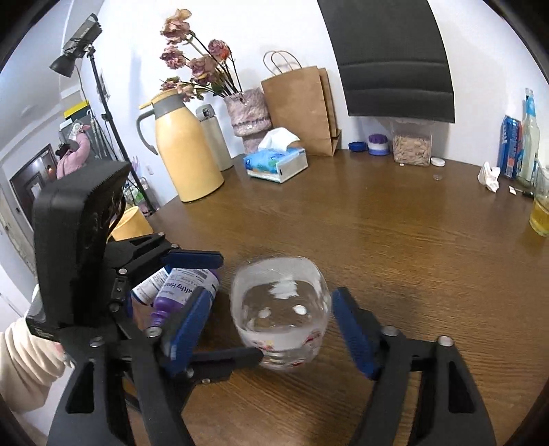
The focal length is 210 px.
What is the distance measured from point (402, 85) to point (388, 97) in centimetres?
4.6

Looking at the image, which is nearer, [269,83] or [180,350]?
[180,350]

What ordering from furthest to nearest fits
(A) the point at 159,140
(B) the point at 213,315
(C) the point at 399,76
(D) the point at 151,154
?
(D) the point at 151,154 > (A) the point at 159,140 > (C) the point at 399,76 > (B) the point at 213,315

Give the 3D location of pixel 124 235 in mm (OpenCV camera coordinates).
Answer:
(-328, 6, 390)

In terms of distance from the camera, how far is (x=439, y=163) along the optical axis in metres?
0.37

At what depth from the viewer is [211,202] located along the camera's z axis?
0.50 meters

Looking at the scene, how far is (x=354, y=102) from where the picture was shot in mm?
379

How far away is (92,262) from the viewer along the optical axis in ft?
0.29

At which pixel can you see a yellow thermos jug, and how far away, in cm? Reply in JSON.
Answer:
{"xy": [184, 151], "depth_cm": 46.5}

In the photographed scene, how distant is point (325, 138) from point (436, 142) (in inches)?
12.68

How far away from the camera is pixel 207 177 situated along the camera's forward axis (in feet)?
1.73

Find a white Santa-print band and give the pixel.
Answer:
(280, 314)

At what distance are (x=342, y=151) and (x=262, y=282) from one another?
21.70 inches

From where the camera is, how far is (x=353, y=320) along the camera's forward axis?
0.08m

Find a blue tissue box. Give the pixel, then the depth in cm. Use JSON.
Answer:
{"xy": [276, 163], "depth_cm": 45.1}

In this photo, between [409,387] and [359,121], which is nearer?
[409,387]

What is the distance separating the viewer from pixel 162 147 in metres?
0.45

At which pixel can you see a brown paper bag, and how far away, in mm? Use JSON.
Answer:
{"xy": [301, 109], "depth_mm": 518}

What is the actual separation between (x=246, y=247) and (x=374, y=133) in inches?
19.02

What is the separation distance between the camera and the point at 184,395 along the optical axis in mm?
76

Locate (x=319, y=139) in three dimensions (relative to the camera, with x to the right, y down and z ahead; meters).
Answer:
(0.135, -0.260, 0.538)
